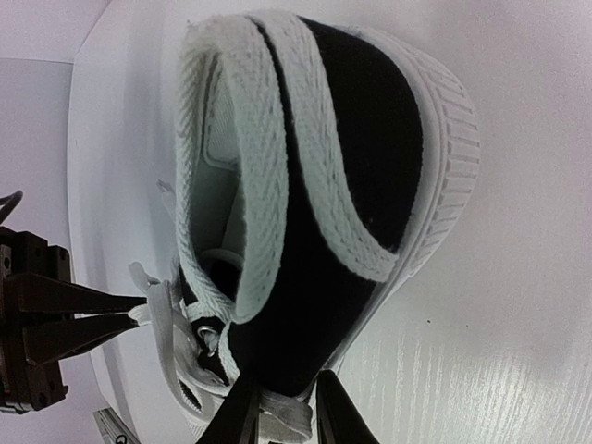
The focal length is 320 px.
If you want to line up with the white sole, is it a left or a right move?
Answer: right
If I want the fingers aimed exactly at the shoe, how do I shift them without going forward, in millimeters?
Answer: right 8, up 74
distance camera the shoe
(Unit: millimeters) Leave out the unit.
Answer: 59
Determine the axial distance between the fingertips and the white sole. (Unit: millimeters) Leave out the unit.
Answer: 30
